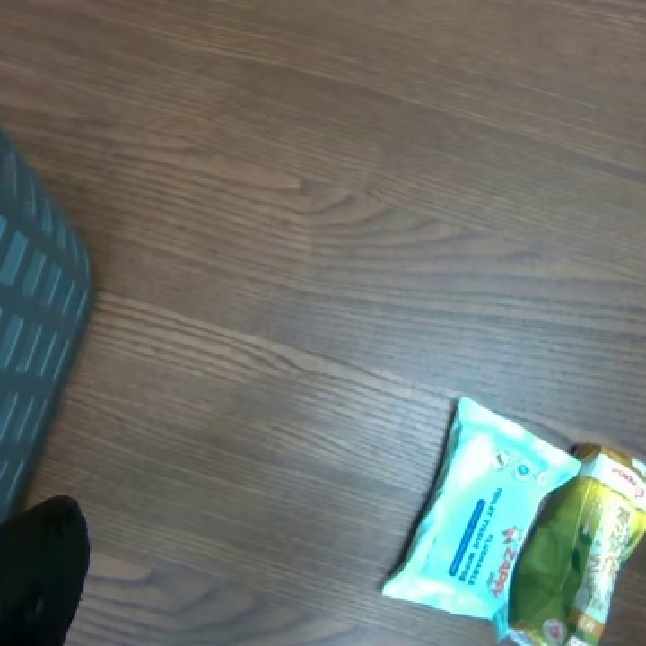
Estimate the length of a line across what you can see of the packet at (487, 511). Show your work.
True span ≈ 12.3 cm
Opposite edges: (448, 610), (521, 427)
Apparent span = sqrt((521 - 448)^2 + (610 - 427)^2) = 197 px
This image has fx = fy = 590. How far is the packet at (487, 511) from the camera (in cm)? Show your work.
Depth = focal length * true span / apparent span = 590 * 12.3 / 197 = 36.8 cm
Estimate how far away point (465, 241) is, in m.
0.432
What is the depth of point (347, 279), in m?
0.418
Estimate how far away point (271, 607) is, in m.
0.368
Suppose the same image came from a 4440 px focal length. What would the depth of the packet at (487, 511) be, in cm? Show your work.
Depth = focal length * true span / apparent span = 4440 * 12.3 / 197 = 277.2 cm
